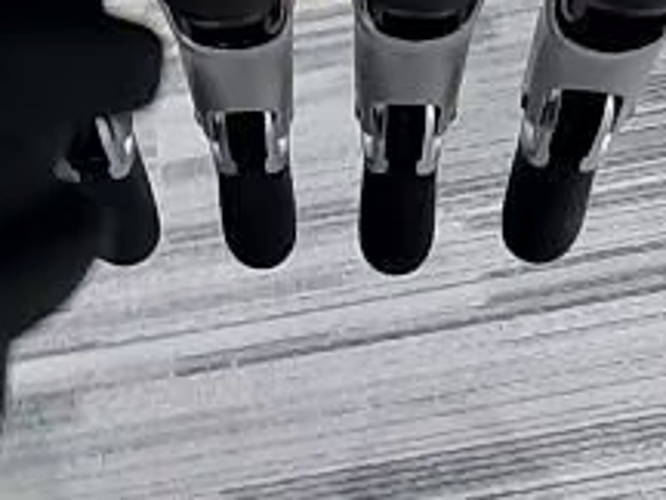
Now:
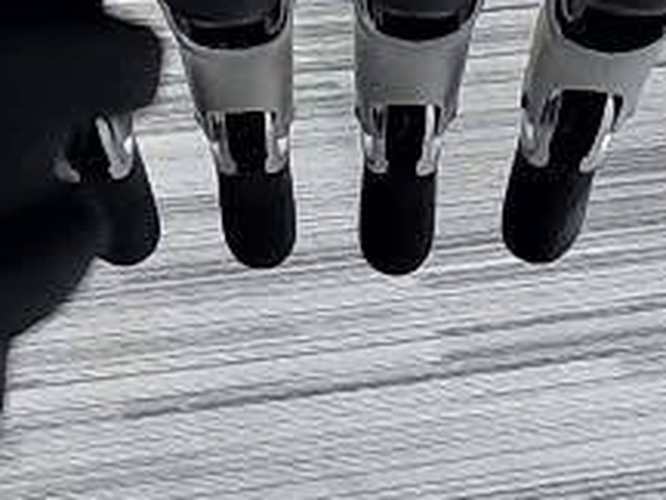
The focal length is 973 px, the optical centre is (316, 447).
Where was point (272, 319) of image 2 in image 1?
[320, 270]
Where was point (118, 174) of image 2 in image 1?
on the gripper
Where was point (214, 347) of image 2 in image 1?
[263, 301]
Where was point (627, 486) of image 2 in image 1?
out of view
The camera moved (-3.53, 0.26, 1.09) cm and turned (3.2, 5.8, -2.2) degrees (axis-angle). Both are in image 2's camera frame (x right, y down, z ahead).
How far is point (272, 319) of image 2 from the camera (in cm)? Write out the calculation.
In image 1: (320, 270)
Lens distortion: small
Without the rotation = (320, 270) rotated by (-3.2, -5.8, 2.2) degrees = (227, 323)
Disparity in x = 227 - 272 = -45 px
Pixels from centre = 227 - 316 = -89 px
Depth = (focal length * move right - pixels from centre * move ahead) / disparity = (973 * (-3.53) - (-89) * 1.09) / (-45) = (-3434.69 - (-97.01)) / (-45) = -3337.68 / (-45) = 74.2 cm
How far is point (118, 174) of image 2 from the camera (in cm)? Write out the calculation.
In image 1: it moves with the camera, so can't triangulate
Depth ~ 14.6 cm
